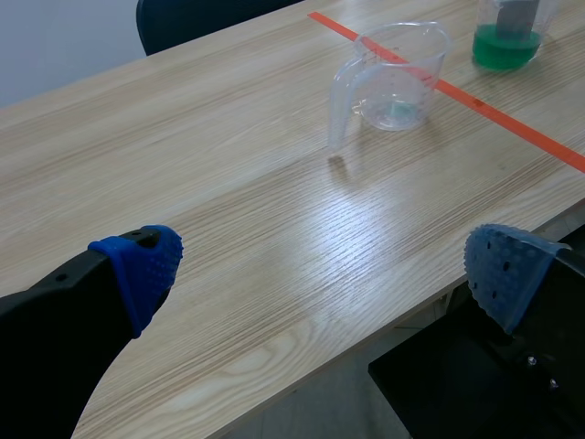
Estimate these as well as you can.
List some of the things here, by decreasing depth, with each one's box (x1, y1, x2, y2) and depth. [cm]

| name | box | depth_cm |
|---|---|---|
| dark chair | [136, 0, 301, 56] | 61.8 |
| beaker with green liquid | [473, 0, 559, 70] | 42.0 |
| orange tape strip | [308, 12, 585, 173] | 35.6 |
| clear plastic measuring cup | [328, 22, 451, 150] | 34.8 |

